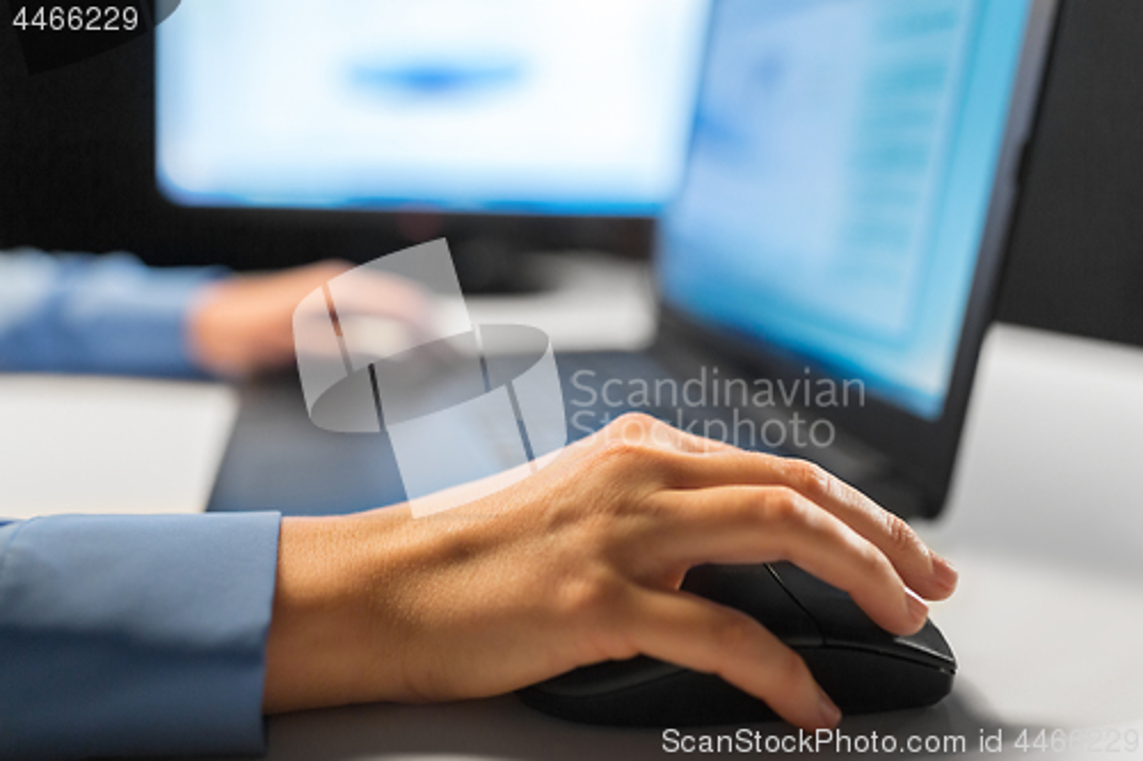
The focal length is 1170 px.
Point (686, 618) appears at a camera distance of 27.8 cm.
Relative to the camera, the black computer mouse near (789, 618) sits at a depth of 28.7 cm.
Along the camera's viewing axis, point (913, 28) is 42.1 cm out.
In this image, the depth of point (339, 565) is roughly 30.1 cm.
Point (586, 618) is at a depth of 28.1 cm.
